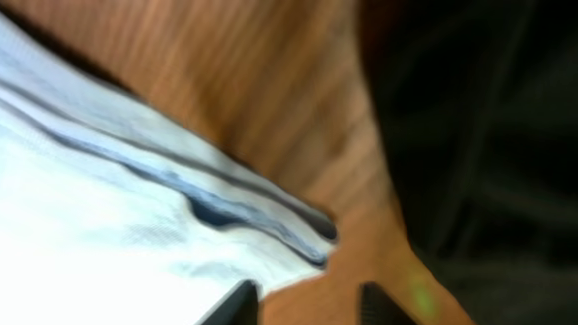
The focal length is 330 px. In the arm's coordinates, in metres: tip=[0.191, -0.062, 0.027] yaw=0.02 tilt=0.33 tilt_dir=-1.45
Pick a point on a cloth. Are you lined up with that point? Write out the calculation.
Cloth: pixel (136, 223)
Going straight down, the gripper lands at: (304, 207)
Gap right in the image ≈ -0.064 m
Gap up in the image ≈ -0.007 m
Image right, in the arm's axes = (cos(yaw), sin(yaw)) = (cos(0.02), sin(0.02)) = (1.000, 0.020)
Image up, in the arm's axes = (-sin(yaw), cos(yaw)) = (-0.020, 1.000)
Move = gap right · image right + gap up · image up = -0.064 · (1.000, 0.020) + (-0.007) · (-0.020, 1.000) = (-0.064, -0.008) m
Target = tip + move = (0.191, -0.062) + (-0.064, -0.008) = (0.127, -0.070) m
Length of the move = √((-0.064)² + (-0.008)²) = 0.064 m
Lined up (within 0.02 m)? 0.064 ≥ 0.02, so no
